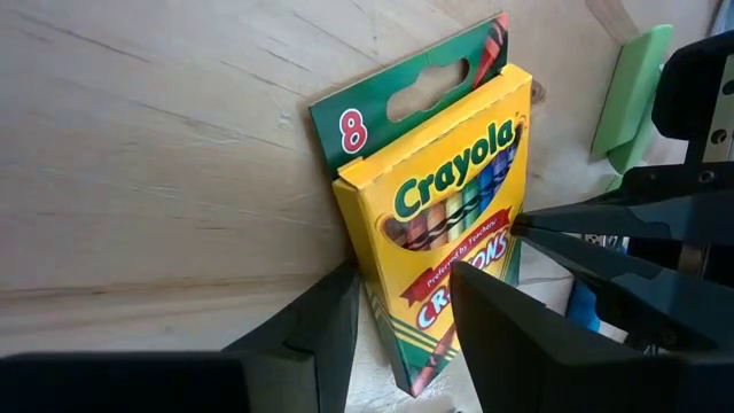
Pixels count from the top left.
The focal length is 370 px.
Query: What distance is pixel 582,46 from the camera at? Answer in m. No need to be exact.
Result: 0.14
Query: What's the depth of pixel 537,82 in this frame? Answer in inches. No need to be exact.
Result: 5
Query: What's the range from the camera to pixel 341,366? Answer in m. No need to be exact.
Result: 0.08
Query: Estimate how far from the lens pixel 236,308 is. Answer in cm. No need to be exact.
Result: 9
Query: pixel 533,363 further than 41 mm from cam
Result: yep
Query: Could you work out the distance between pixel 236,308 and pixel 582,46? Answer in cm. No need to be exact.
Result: 15
